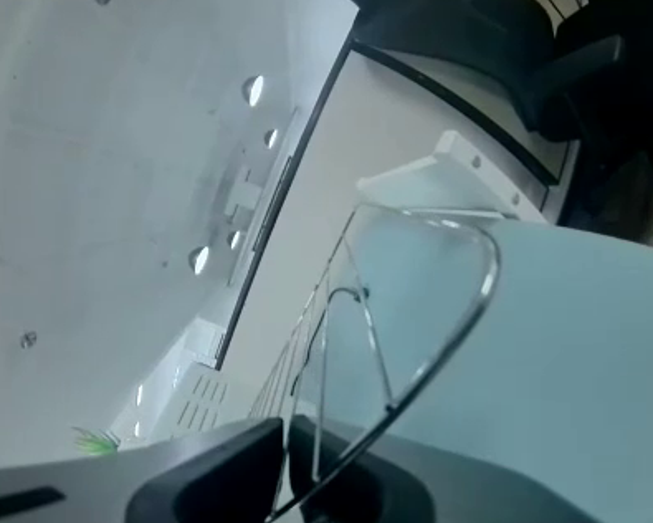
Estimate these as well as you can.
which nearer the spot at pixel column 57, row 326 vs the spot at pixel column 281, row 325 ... the spot at pixel column 281, row 325
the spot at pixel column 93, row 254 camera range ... 2.57 m
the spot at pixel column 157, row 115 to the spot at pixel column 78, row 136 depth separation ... 1.06 m
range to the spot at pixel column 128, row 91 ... 2.23 m
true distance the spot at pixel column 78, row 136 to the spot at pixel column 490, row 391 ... 3.62 m
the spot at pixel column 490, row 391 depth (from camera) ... 0.18 m
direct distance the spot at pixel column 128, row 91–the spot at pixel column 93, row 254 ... 2.22 m
